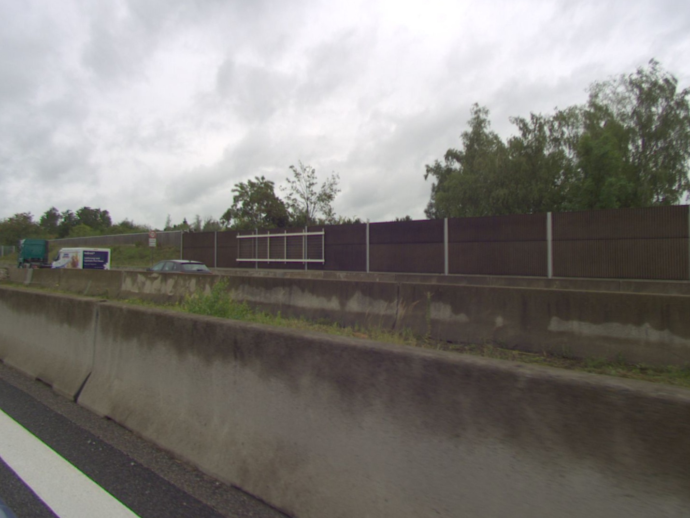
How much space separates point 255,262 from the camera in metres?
39.7

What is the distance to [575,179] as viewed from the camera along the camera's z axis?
40.2m

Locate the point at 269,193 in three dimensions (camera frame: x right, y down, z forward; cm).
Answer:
(-867, -732, 5541)

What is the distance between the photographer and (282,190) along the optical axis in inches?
2318

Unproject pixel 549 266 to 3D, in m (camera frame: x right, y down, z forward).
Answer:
(10.34, 0.38, 24.23)

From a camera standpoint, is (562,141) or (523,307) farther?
(562,141)

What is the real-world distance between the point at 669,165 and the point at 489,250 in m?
18.8

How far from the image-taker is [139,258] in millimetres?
62139

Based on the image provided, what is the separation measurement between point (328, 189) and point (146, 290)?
44302mm

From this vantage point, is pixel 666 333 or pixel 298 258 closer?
pixel 666 333

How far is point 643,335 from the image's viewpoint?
6.41 m

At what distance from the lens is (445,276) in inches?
1033

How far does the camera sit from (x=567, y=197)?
3846 centimetres

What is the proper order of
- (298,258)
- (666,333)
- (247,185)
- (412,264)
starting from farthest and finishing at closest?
(247,185), (298,258), (412,264), (666,333)

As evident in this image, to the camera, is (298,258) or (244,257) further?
(244,257)

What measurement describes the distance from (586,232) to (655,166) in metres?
19.6

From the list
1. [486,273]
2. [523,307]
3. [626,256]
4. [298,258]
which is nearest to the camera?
[523,307]

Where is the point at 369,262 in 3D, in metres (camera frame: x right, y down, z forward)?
(1.67, 0.24, 32.03)

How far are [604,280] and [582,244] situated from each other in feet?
6.39

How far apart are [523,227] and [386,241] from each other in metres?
9.05

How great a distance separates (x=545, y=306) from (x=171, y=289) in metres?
11.2

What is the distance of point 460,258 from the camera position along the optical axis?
27505mm

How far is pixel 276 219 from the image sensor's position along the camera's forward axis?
55.8 metres
